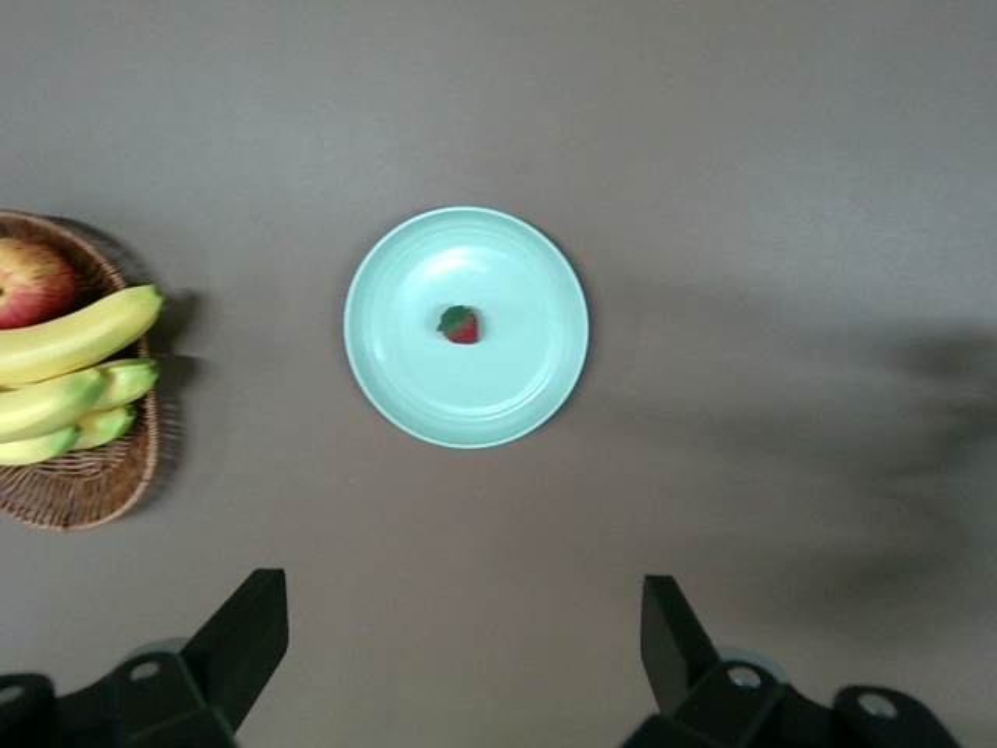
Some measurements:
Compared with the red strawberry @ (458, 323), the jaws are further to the right in the image.
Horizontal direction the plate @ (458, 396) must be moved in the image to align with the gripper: right.
